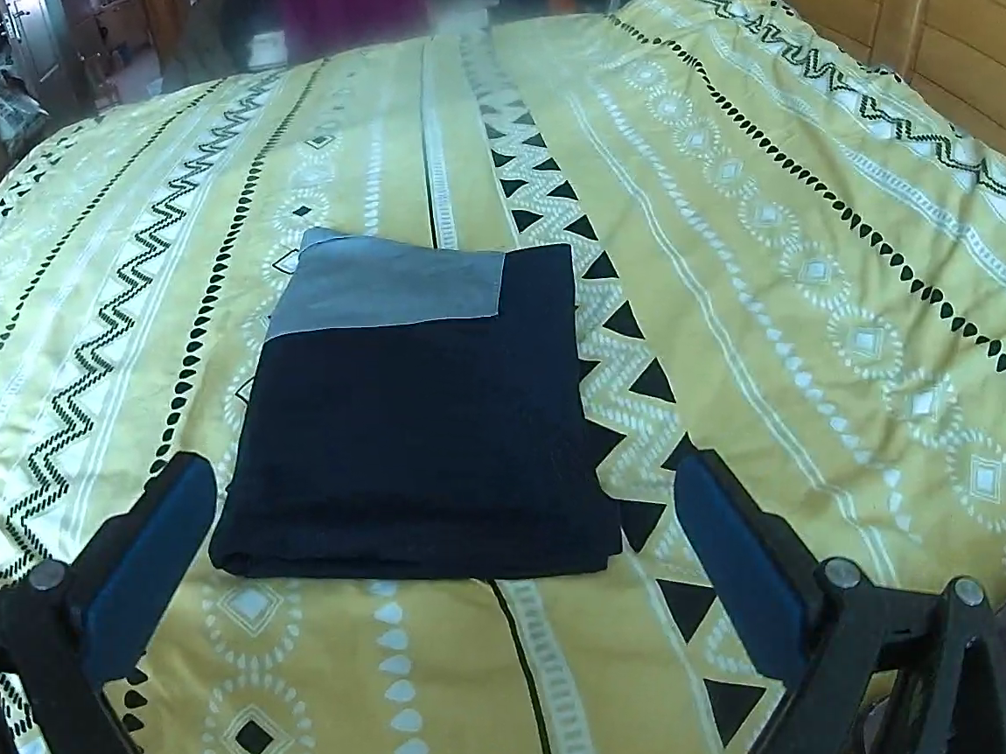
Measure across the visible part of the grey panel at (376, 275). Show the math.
True span: about 20.6 cm
Endpoints: (288, 285), (503, 263)
Span in pixels = sqrt((503 - 288)^2 + (285 - 263)^2) = 216 px
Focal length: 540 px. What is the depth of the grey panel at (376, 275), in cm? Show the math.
Distance = focal length * true span / span in pixels = 540 * 20.6 / 216 = 51.5 cm
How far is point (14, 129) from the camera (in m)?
1.54
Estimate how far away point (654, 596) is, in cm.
27.1
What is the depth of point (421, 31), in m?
1.42
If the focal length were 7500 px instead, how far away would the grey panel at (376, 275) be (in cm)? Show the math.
Distance = focal length * true span / span in pixels = 7500 * 20.6 / 216 = 715.3 cm
